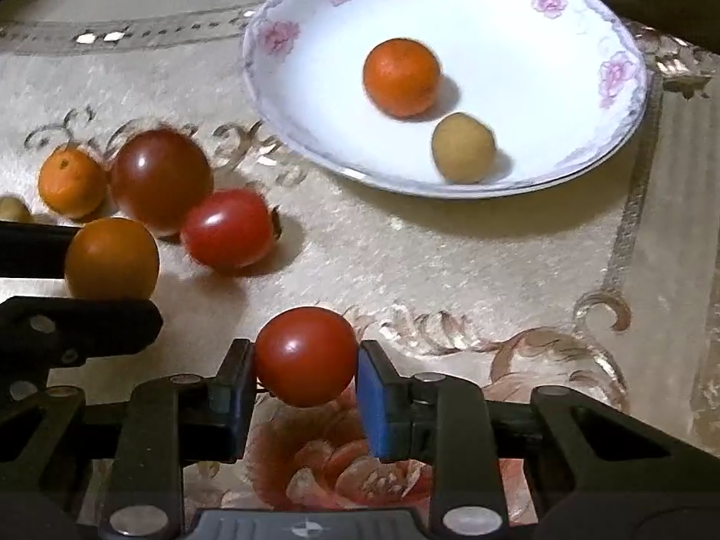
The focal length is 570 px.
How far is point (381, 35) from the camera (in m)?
0.284
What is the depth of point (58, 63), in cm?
31.2
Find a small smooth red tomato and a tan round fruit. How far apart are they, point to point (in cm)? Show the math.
Small smooth red tomato: at (308, 345), depth ≈ 13.8 cm
Tan round fruit: at (461, 145), depth ≈ 20.3 cm
Difference in the image plane ≈ 8.1 cm
Depth difference = 20.3 − 13.8 = 6.5 cm
Distance = √(difference in the image plane² + depth difference²) = √(8.1² + 6.5²) = 10.4 cm
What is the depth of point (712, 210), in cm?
20.5
